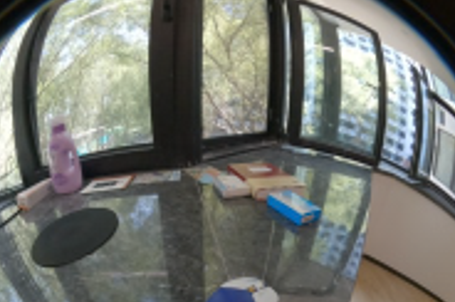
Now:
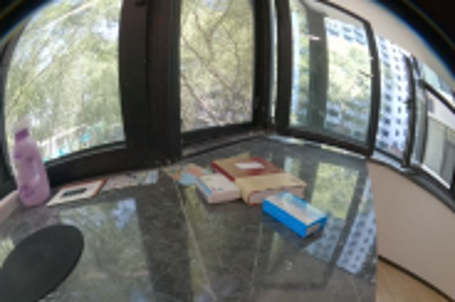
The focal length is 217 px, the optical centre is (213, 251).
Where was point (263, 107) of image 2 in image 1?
[276, 118]
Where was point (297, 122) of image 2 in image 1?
[312, 132]
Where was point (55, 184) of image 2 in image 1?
[87, 176]
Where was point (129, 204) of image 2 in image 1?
[156, 196]
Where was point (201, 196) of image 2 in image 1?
[217, 193]
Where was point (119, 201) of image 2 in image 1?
[147, 193]
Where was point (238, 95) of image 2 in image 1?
[256, 105]
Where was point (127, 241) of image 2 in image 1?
[156, 221]
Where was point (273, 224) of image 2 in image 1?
[275, 215]
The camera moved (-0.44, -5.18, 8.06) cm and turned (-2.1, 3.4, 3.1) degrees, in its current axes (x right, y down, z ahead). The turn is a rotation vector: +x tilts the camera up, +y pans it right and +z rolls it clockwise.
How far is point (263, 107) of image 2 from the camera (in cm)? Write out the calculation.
Match in image 1: (276, 118)
Lens distortion: too large to triangulate
Depth by eye ~ 93.9 cm
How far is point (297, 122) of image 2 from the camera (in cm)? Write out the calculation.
Match in image 1: (312, 132)
Lens distortion: too large to triangulate
Depth by eye ~ 96.6 cm
